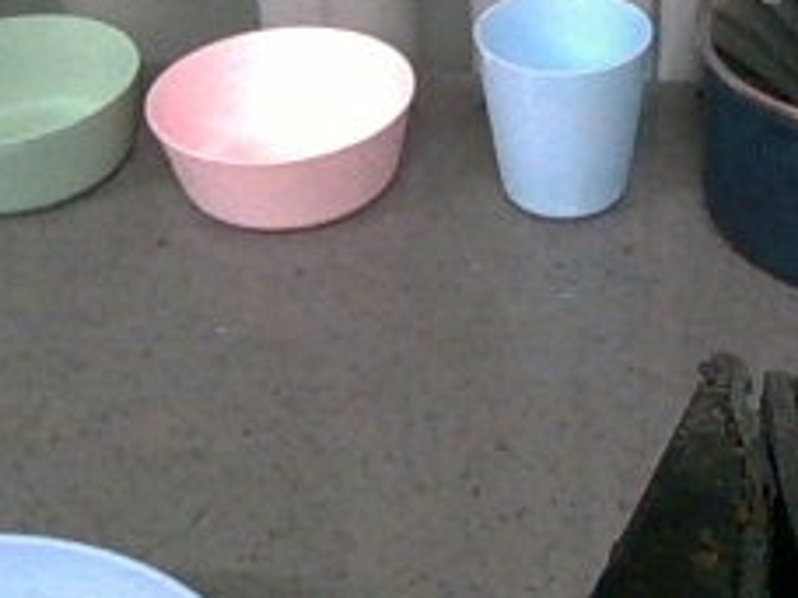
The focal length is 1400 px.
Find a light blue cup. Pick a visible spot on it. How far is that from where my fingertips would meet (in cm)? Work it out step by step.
Where the fingertips would meet: pixel (715, 417), depth ~ 10.0 cm
Light blue cup: pixel (554, 124), depth ~ 57.4 cm
Ahead = object depth - fingertip depth = 57.4 - 10.0 = 47.4 cm
Right of the fingertips ~ -2.9 cm
Down from the fingertips ~ -1.4 cm
Distance = sqrt(ahead**2 + right**2 + down**2) = sqrt(47.4**2 + (-2.9)**2 + (-1.4)**2) = 47.5 cm
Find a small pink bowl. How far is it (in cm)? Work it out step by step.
Position in the image: (274, 124)
Opposite edges: (152, 129), (404, 129)
Size in pixels = 404 - 152 = 252 px
Actual size ~ 11.3 cm
Depth = focal length * actual size / size in pixels = 1400 * 11.3 / 252 = 62.8 cm
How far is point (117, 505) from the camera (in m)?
0.466
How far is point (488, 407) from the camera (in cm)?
50.8
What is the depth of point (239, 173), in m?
0.573
